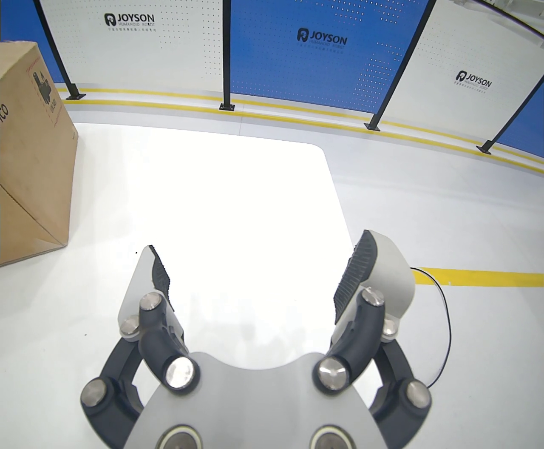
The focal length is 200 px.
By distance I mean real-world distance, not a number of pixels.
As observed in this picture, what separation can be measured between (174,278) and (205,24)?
210.0cm

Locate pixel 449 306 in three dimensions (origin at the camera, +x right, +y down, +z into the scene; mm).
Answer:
(845, 374, 940)

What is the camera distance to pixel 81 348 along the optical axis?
0.192 meters

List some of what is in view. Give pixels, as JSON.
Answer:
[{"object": "black cable", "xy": [449, 325]}]

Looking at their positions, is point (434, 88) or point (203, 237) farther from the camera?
point (434, 88)

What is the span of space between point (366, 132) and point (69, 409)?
7.894 feet

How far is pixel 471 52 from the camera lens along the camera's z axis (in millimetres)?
1551

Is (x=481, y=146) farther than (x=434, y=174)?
Yes

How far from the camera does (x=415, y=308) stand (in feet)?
2.995

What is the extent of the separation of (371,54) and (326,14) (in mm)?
501

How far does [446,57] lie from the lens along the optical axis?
1.612m

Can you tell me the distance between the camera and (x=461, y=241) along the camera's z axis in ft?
4.047

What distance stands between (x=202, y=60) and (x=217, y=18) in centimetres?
33.8

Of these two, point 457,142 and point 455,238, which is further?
point 457,142

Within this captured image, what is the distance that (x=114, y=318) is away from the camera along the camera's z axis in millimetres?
212

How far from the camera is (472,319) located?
91.2 centimetres

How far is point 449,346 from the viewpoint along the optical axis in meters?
0.819

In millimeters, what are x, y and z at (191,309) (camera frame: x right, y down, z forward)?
(-84, 91, 226)
